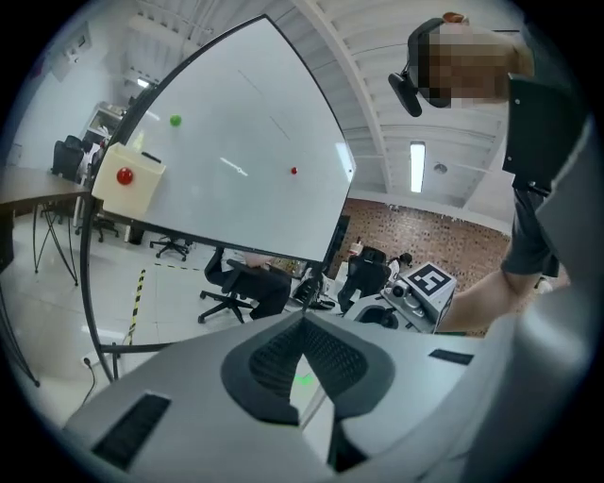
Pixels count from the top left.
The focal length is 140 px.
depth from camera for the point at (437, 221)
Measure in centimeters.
282.5 cm.
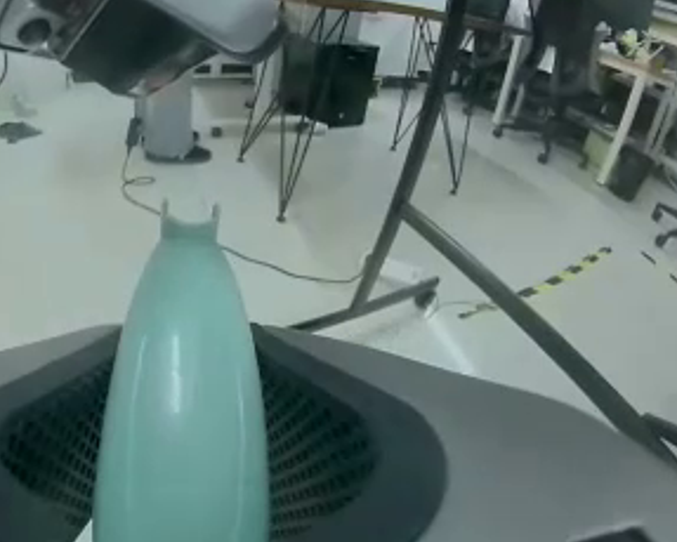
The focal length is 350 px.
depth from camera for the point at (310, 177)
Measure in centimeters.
178.5 cm.
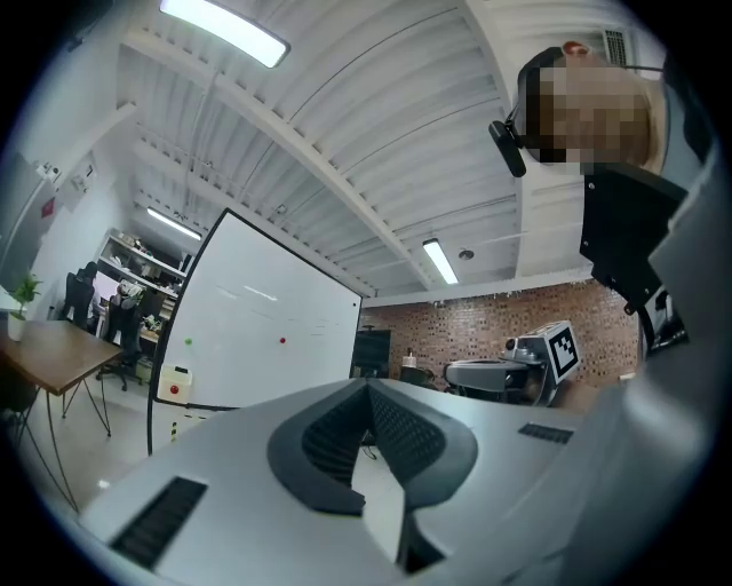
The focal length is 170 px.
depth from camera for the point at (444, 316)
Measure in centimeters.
387.0 cm.
